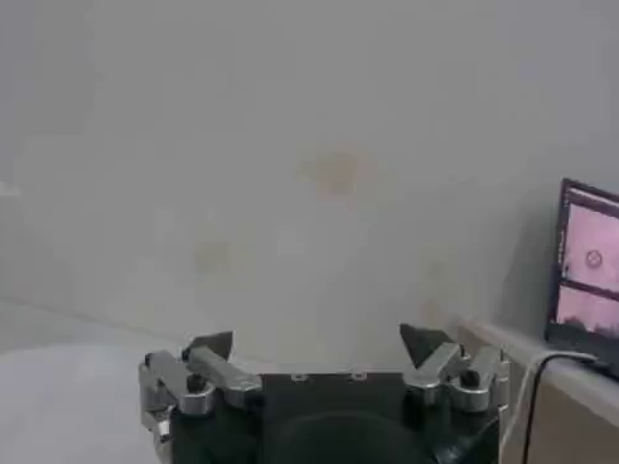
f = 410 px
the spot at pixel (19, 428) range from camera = 33.3 centimeters.
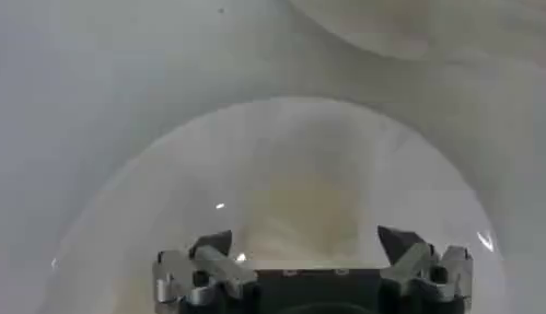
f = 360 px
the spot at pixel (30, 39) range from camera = 22.2 centimeters.
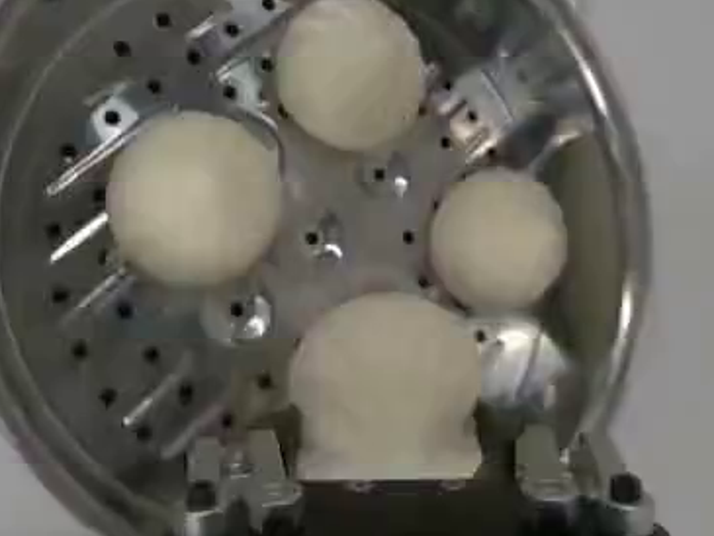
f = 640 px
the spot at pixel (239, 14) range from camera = 31.6 centimeters.
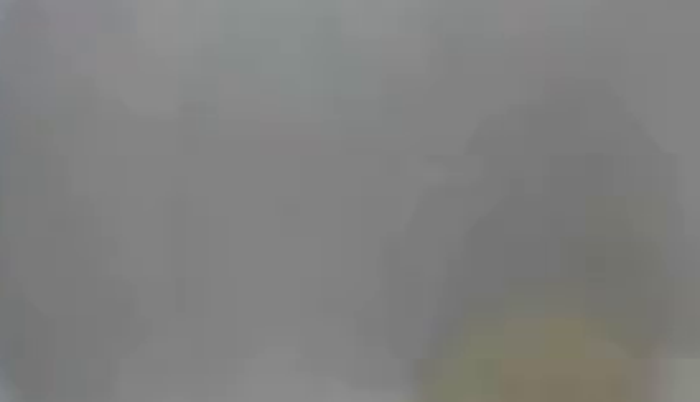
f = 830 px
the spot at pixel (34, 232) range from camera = 24.2 centimeters.
